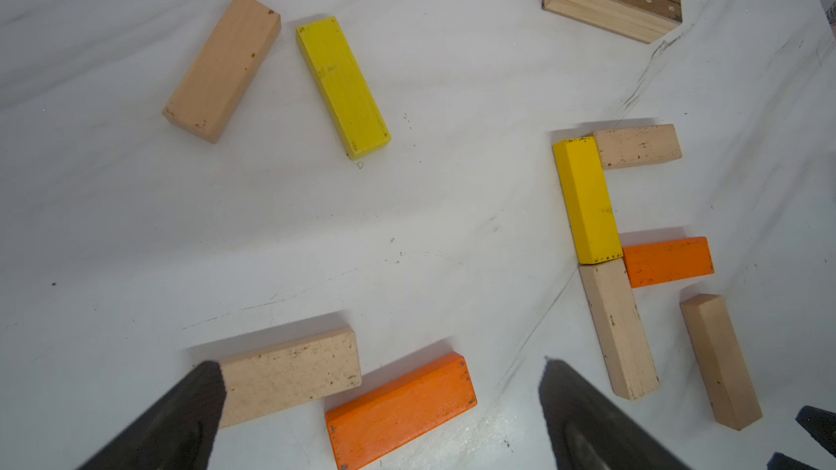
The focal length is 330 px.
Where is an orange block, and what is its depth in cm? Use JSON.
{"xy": [403, 409], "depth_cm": 19.4}
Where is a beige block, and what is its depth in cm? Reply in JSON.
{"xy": [274, 379], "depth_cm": 18.0}
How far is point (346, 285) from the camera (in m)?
0.21
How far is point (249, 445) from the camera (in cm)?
18.4
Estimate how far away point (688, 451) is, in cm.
25.3
